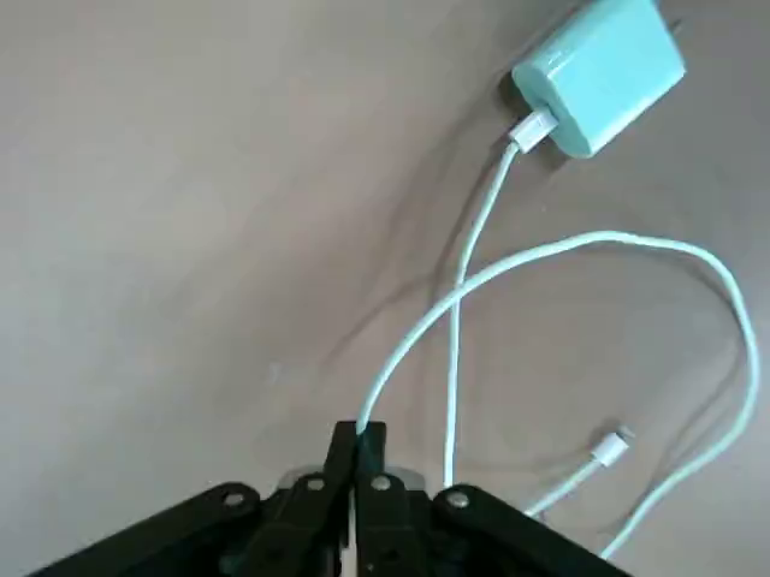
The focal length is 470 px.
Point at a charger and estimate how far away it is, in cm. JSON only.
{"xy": [614, 59], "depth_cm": 16.1}
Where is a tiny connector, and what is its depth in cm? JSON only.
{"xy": [538, 125], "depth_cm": 17.7}
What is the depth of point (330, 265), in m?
0.199
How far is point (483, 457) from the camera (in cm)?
24.6
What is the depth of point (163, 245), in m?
0.187
